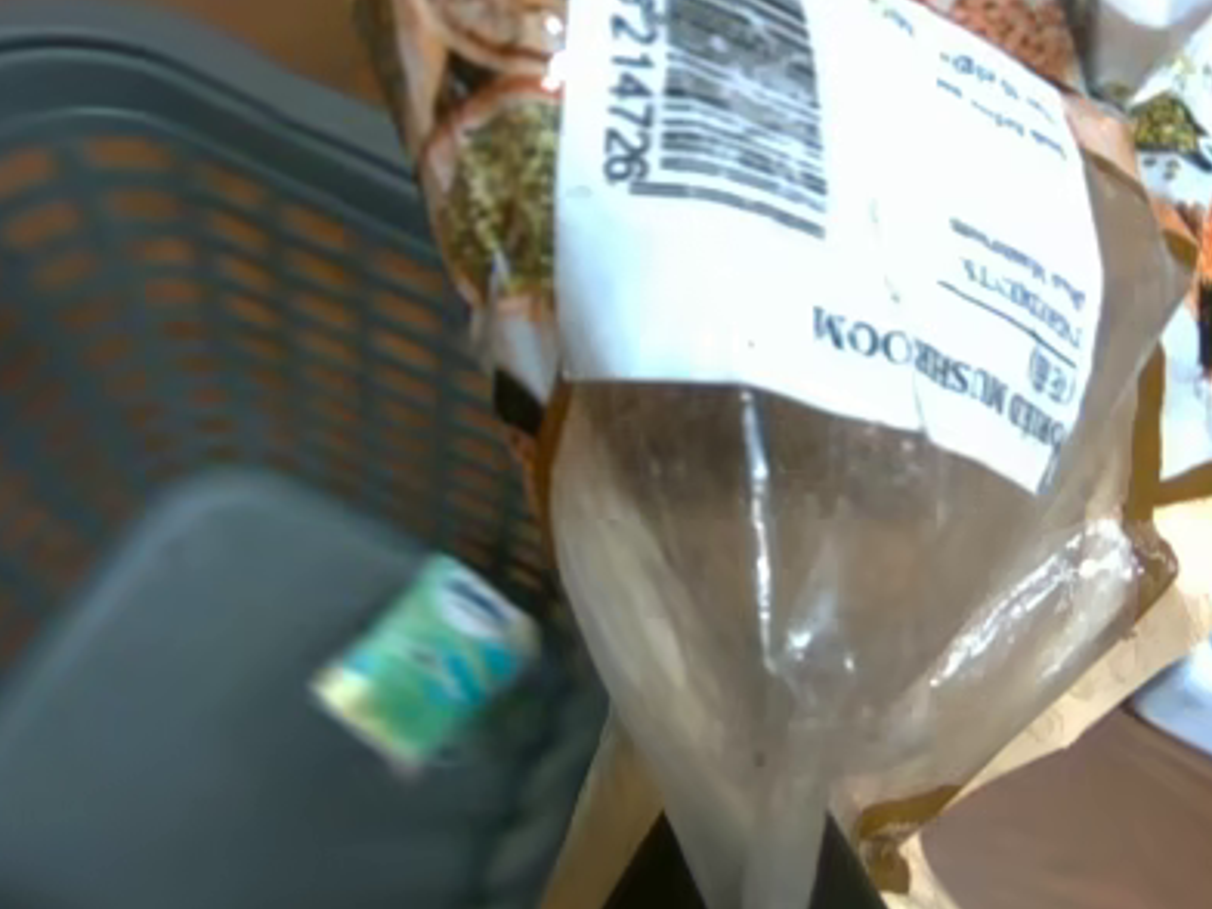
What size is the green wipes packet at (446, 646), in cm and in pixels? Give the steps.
True size ≈ 7.4 cm
Edges: (360, 737), (496, 594)
Size in the image = sqrt((496 - 360)^2 + (737 - 594)^2) = 197 px
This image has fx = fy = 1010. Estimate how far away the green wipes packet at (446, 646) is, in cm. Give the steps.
Distance from the camera = focal length * true size / size in the image = 1010 * 7.4 / 197 = 37.9 cm
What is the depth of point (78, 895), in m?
0.420
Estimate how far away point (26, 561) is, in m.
0.422
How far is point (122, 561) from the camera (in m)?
0.479
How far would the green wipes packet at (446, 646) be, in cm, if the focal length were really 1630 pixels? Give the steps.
Distance from the camera = focal length * true size / size in the image = 1630 * 7.4 / 197 = 61.2 cm
